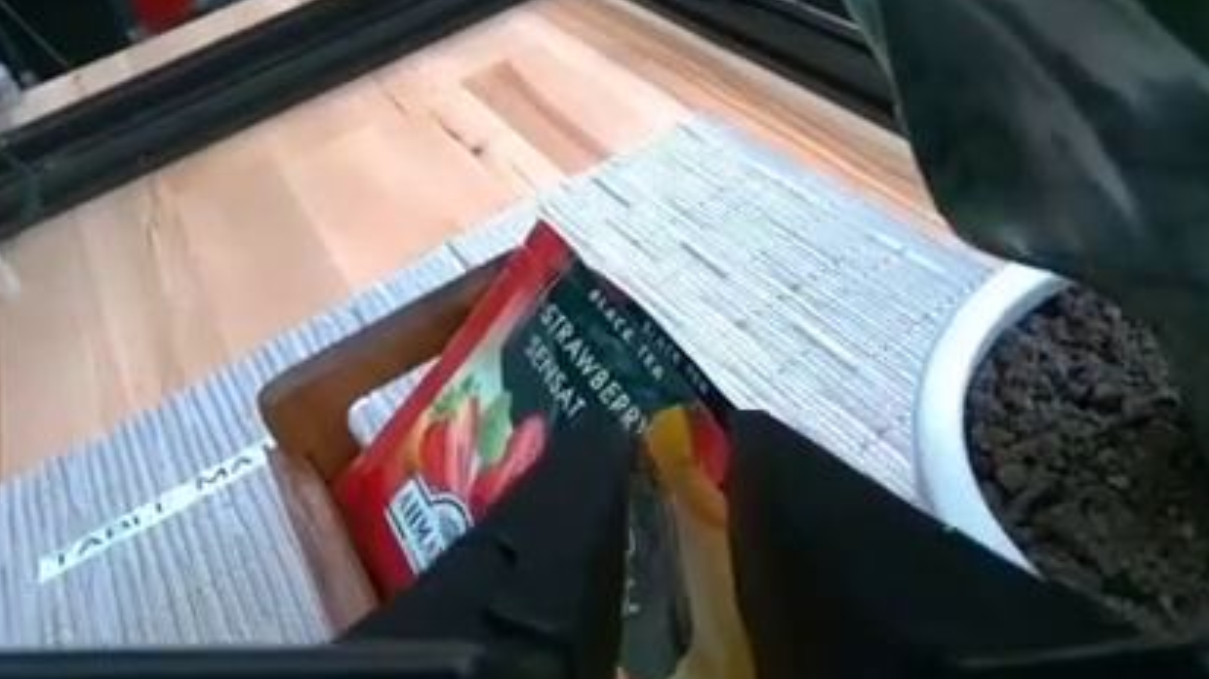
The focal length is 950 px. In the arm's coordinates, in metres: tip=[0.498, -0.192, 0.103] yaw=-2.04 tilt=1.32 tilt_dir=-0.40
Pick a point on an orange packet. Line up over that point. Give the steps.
Orange packet: at (677, 630)
Where the gripper would land: below the picture
Error right in the picture ≈ -0.008 m
Error up in the picture ≈ -0.006 m (measured in the arm's xy plane; from this camera angle, the point appears above the landing spot)
Picture right, in the arm's axes = (cos(yaw), sin(yaw)) = (cos(-2.04), sin(-2.04)) = (-0.452, -0.892)
Picture up, in the arm's axes = (-sin(yaw), cos(yaw)) = (0.892, -0.452)
Move = error right × picture right + error up × picture up = -0.008 × (-0.452, -0.892) + (-0.006) × (0.892, -0.452) = (-0.002, 0.010) m
Goal = tip + move = (0.498, -0.192) + (-0.002, 0.010) = (0.496, -0.182) m
Distance to move = √((-0.002)² + 0.010²) = 0.010 m
Lined up already (within 0.02 m)? 0.010 < 0.02, so yes
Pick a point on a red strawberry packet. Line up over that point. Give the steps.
Red strawberry packet: at (496, 428)
Where the gripper would land: below the picture
Error right in the picture ≈ -0.042 m
Error up in the picture ≈ 0.052 m
Picture right, in the arm's axes = (cos(yaw), sin(yaw)) = (cos(-2.04), sin(-2.04)) = (-0.452, -0.892)
Picture up, in the arm's axes = (-sin(yaw), cos(yaw)) = (0.892, -0.452)
Move = error right × picture right + error up × picture up = -0.042 × (-0.452, -0.892) + 0.052 × (0.892, -0.452) = (0.065, 0.014) m
Goal = tip + move = (0.498, -0.192) + (0.065, 0.014) = (0.563, -0.178) m
Distance to move = √(0.065² + 0.014²) = 0.066 m
Lined up already (within 0.02 m)? 0.066 ≥ 0.02, so no
